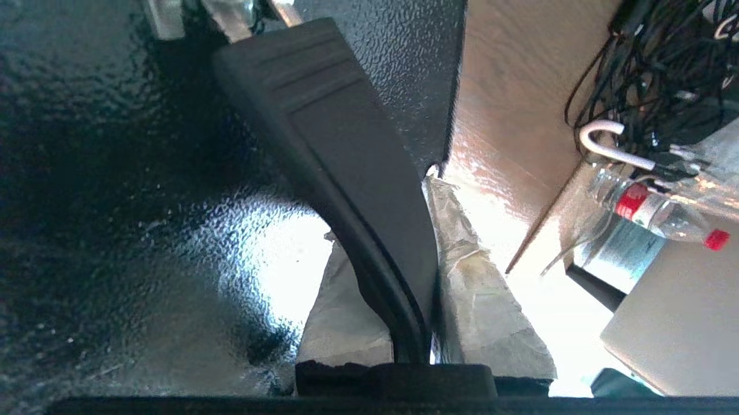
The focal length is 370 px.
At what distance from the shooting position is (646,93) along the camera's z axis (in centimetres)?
56.9

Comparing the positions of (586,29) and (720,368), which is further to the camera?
(720,368)

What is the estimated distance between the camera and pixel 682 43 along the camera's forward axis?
1.747 feet

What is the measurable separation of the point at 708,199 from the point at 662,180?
6.7cm

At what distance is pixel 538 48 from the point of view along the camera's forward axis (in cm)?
43.7

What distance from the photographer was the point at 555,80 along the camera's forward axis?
1.587ft

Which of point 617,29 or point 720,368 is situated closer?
point 617,29

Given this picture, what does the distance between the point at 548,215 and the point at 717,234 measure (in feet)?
0.786

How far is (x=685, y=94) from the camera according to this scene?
57.1cm

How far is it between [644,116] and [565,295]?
50.9 centimetres

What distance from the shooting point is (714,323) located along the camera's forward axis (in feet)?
2.309

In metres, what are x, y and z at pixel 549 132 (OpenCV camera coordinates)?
(0.261, -0.113, 0.540)

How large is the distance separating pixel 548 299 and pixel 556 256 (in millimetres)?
165

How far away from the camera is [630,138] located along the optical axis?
23.54 inches

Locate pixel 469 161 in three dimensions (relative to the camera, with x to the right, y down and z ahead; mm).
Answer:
(127, -63, 481)

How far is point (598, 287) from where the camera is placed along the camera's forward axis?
872 mm

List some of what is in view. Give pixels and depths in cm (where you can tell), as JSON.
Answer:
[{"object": "plastic bottle", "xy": [652, 208], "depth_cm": 60.5}, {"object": "case", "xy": [144, 202]}]
